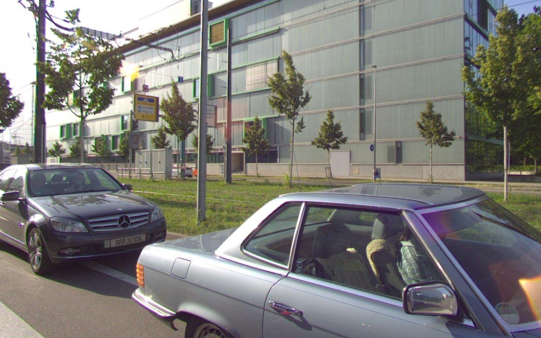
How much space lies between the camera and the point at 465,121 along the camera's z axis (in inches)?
1375

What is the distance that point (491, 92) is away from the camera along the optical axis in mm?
13300

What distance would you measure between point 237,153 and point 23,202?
159ft

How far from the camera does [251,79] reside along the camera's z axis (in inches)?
2051

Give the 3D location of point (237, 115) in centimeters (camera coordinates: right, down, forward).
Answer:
(-447, -725, 5411)

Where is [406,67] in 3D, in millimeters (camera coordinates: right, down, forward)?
(13335, -9658, 38132)

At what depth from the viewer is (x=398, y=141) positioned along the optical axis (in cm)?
3860

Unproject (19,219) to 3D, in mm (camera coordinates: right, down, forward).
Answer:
(-3512, 688, 5609)

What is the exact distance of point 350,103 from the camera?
4234 cm

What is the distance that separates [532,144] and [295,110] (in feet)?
80.2

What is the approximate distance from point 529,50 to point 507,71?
3.05 feet

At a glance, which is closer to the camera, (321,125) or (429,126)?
(429,126)

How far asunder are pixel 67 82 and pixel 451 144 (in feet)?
89.3

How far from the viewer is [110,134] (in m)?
79.4

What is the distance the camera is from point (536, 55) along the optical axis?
12341mm

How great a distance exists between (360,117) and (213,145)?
19929 millimetres

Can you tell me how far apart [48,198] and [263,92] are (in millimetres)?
45403

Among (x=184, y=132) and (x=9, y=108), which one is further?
(x=184, y=132)

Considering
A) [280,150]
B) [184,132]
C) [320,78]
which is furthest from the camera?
[280,150]

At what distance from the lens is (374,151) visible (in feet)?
115

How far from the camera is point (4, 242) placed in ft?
23.6

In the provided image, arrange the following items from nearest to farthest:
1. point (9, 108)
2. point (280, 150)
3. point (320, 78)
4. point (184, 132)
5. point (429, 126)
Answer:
point (9, 108), point (184, 132), point (429, 126), point (320, 78), point (280, 150)

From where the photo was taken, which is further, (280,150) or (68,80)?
(280,150)
